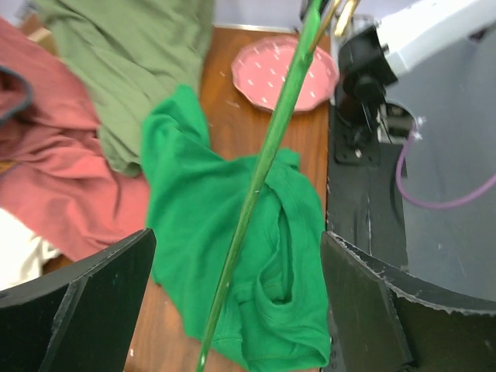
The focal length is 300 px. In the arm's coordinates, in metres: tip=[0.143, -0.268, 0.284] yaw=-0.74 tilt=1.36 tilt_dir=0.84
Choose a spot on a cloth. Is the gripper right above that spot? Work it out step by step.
Cloth: pixel (273, 322)
Spot straight below the gripper: (254, 312)
Gap right in the picture ~ 0.021 m
Gap up in the picture ~ -0.014 m
Picture right, in the arm's axes = (cos(yaw), sin(yaw)) = (cos(-0.74), sin(-0.74)) = (0.738, -0.674)
Picture up, in the arm's axes = (-sin(yaw), cos(yaw)) = (0.674, 0.738)
Move = gap right * picture right + gap up * picture up = 0.021 * (0.738, -0.674) + (-0.014) * (0.674, 0.738) = (0.006, -0.024) m
Goal = tip + move = (0.143, -0.268) + (0.006, -0.024) = (0.149, -0.292) m
Distance to move = sqrt(0.006**2 + (-0.024)**2) = 0.025 m
Lined up (within 0.02 m)? 0.025 >= 0.02, so no
